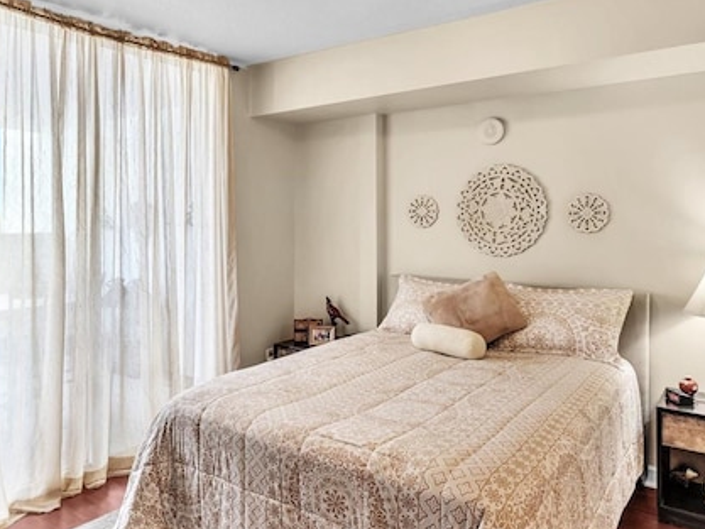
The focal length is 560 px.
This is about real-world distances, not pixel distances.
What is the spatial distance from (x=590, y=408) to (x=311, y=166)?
9.24 ft

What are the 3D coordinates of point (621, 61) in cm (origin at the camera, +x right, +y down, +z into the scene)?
(132, -101, 288)

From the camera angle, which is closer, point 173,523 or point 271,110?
point 173,523

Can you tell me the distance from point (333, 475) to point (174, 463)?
76cm

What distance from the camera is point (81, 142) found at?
2.93m

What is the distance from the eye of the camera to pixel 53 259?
2823mm

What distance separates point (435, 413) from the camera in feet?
7.06

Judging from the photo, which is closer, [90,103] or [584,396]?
[584,396]

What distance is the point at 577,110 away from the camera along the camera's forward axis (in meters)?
3.49

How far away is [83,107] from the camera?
294 cm

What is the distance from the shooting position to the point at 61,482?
116 inches

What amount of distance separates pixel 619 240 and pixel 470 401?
1.69 metres

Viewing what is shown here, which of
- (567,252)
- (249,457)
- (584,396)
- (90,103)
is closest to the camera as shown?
(249,457)

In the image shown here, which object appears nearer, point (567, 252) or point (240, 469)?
point (240, 469)

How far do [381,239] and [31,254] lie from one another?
7.71 ft

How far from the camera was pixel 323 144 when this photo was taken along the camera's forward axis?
14.4ft

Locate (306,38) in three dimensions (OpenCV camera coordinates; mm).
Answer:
(-288, -1405, 3421)

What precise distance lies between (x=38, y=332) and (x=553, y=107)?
323 cm

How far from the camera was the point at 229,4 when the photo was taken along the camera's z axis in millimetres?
2819

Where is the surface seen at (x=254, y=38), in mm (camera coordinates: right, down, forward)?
(-607, -1396, 3373)

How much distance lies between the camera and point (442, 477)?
1676 mm

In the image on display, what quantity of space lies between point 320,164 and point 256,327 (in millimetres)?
1360

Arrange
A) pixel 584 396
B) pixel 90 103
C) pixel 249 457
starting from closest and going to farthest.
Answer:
1. pixel 249 457
2. pixel 584 396
3. pixel 90 103
